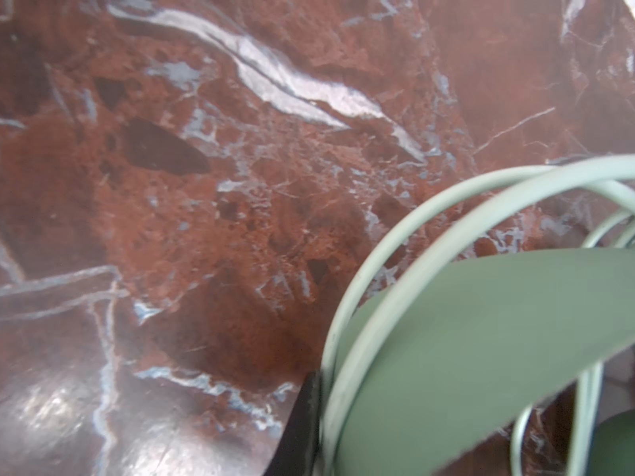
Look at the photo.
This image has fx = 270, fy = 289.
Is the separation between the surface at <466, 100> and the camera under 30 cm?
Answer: yes
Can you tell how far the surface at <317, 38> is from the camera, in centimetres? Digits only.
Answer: 10.7
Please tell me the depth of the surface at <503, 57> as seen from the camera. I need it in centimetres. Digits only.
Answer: 12.8
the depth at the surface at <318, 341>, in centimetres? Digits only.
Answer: 10.8
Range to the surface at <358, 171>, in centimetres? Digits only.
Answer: 11.1
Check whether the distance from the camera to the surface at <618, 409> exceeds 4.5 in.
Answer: yes
